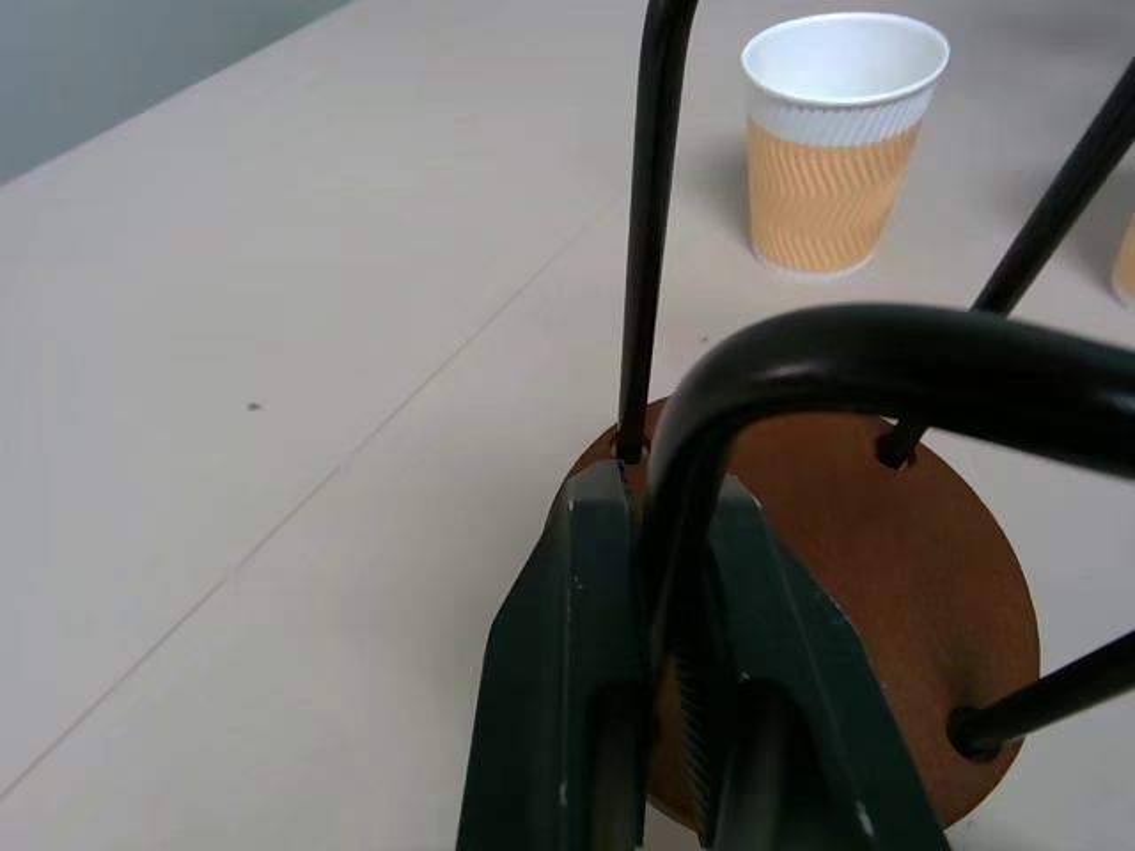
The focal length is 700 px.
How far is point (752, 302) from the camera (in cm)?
30.8
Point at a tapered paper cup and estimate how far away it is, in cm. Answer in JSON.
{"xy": [841, 84], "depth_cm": 29.8}
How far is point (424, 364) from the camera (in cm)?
31.1
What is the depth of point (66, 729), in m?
0.225
